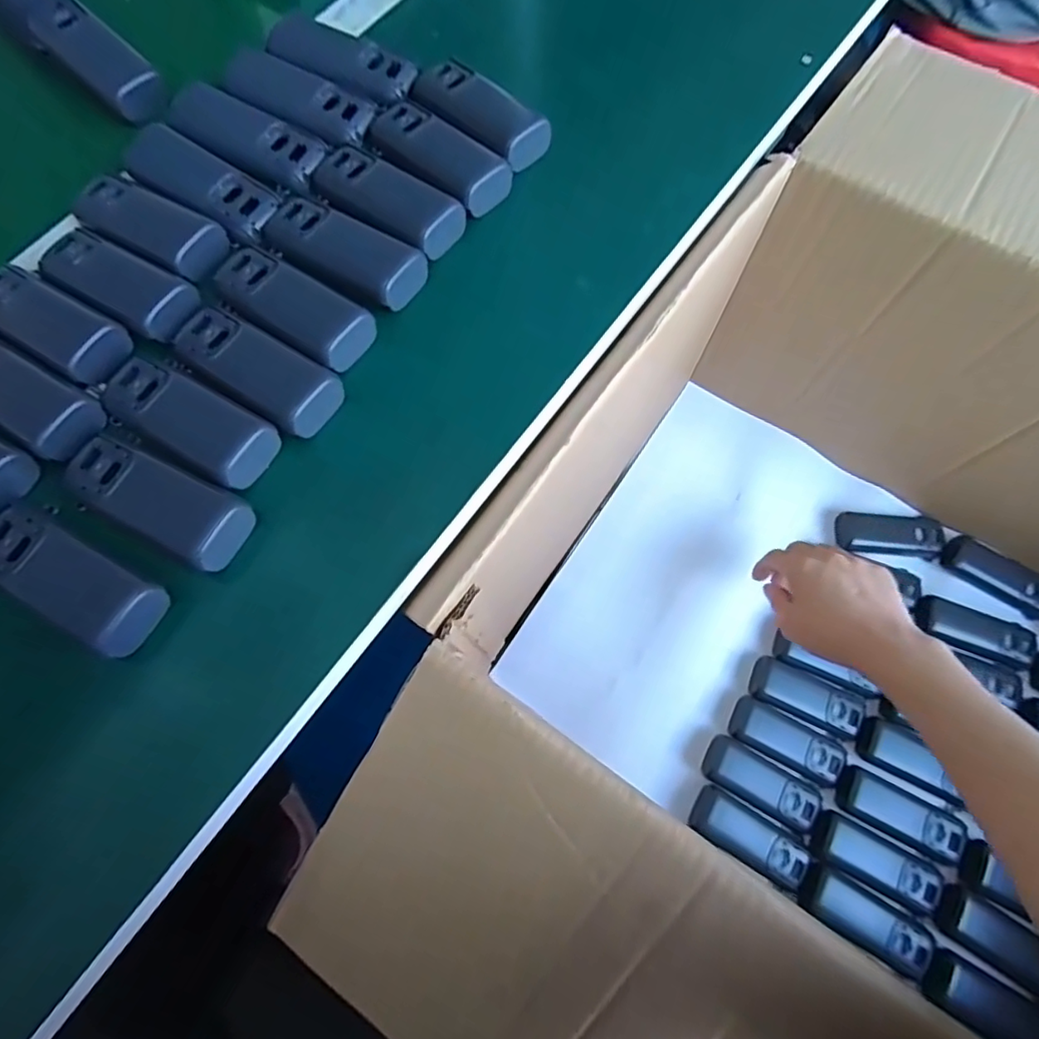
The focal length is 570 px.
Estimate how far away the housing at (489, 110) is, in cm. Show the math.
Edges: (425, 70), (543, 155)
Real span ~ 10.0 cm
Span in the image = sqrt((543 - 425)**2 + (155 - 70)**2) = 145 px
Distance from the camera = focal length * real span / span in the image = 570 * 10.0 / 145 = 39.3 cm
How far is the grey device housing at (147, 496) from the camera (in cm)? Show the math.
Edges: (76, 455), (240, 548)
Real span ~ 9.9 cm
Span in the image = sqrt((240 - 76)**2 + (548 - 455)**2) = 189 px
Distance from the camera = focal length * real span / span in the image = 570 * 9.9 / 189 = 29.9 cm
